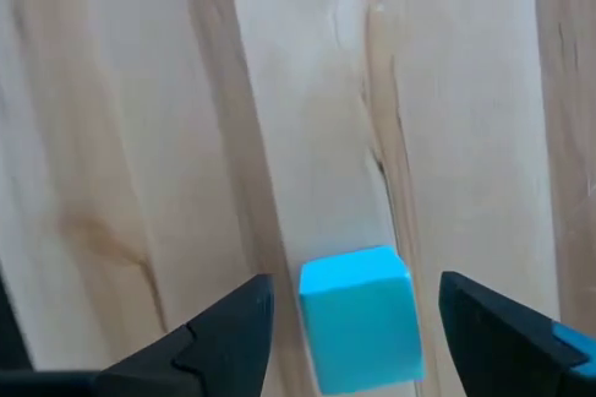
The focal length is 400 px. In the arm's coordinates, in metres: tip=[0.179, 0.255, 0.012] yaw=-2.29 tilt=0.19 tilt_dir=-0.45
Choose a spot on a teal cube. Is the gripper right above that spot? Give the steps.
Teal cube: at (360, 320)
Spot straight below the gripper: (361, 288)
Gap right in the image ≈ 0.000 m
Gap up in the image ≈ -0.006 m
Image right, in the arm's axes = (cos(yaw), sin(yaw)) = (cos(-2.29), sin(-2.29)) = (-0.659, -0.752)
Image up, in the arm's axes = (-sin(yaw), cos(yaw)) = (0.752, -0.659)
Move = gap right × image right + gap up × image up = 0.000 × (-0.659, -0.752) + (-0.006) × (0.752, -0.659) = (-0.005, 0.004) m
Target = tip + move = (0.179, 0.255) + (-0.005, 0.004) = (0.174, 0.259) m
Distance to move = √((-0.005)² + 0.004²) = 0.006 m
Lined up (within 0.02 m)? 0.006 < 0.02, so yes
